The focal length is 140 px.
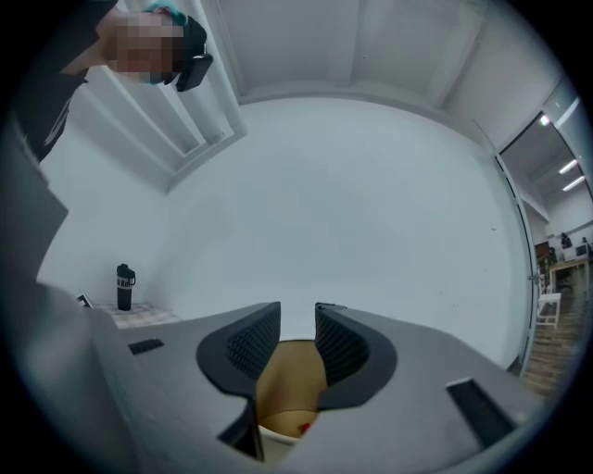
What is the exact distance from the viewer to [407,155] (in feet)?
2.250

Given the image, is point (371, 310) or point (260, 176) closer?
point (371, 310)

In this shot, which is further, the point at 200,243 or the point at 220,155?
the point at 220,155

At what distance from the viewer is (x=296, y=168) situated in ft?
2.226

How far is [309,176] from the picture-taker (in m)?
0.660

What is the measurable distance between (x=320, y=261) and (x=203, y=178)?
82.3 cm

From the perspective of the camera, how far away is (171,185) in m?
0.744

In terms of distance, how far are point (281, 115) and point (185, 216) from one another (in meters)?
0.960

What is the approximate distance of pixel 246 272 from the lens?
54.7 centimetres

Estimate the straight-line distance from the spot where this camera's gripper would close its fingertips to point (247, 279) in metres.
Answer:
0.492

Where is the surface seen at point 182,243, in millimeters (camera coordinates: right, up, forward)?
(-598, -47, 608)

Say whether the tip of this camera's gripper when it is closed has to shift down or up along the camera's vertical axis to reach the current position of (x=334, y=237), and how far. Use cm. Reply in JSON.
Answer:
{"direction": "up", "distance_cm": 4.3}

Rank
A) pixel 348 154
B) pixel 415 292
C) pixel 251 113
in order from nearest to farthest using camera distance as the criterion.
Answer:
pixel 415 292 < pixel 348 154 < pixel 251 113

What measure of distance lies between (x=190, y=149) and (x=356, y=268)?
1383 mm

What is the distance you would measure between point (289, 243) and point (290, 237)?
0.078 ft

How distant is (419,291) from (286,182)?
2.597 ft

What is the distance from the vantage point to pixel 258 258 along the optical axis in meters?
0.560

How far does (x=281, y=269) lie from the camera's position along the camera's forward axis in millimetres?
541

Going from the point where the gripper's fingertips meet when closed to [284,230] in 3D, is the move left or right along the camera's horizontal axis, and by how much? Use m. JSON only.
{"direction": "left", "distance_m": 0.048}

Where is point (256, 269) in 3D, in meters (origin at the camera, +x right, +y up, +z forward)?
(-0.170, -0.142, 0.547)

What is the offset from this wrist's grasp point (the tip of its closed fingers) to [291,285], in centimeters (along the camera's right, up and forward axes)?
(-1.8, -14.3, 41.5)

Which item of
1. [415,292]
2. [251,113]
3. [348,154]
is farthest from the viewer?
[251,113]

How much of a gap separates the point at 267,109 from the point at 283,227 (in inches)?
41.61

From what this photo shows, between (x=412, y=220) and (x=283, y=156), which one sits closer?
(x=412, y=220)

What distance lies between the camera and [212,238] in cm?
60.2

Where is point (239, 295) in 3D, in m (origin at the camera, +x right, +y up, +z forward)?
(-0.239, -0.249, 0.521)

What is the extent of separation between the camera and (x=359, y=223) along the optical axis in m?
0.576
